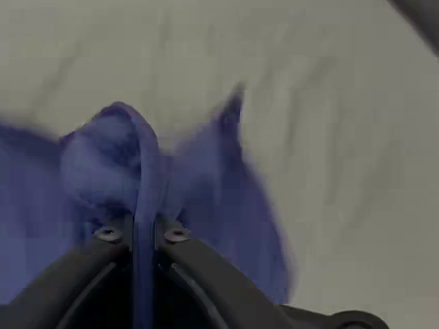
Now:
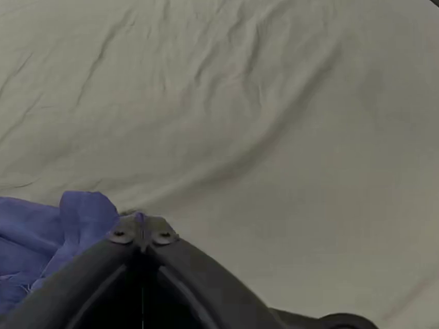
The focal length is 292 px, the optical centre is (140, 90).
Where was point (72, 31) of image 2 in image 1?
[26, 19]
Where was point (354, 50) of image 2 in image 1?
[398, 150]
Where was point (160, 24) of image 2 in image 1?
[147, 41]
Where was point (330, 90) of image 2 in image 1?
[369, 213]
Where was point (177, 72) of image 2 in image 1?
[158, 133]
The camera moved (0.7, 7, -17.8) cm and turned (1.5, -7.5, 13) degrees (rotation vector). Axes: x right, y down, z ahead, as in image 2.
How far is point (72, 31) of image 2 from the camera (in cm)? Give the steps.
Same point in image 1: (26, 19)
Lens distortion: too large to triangulate
Depth by eye ≈ 66.1 cm
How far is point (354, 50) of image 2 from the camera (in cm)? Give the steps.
Same point in image 1: (398, 150)
Lens distortion: too large to triangulate
Depth by eye ≈ 39.7 cm
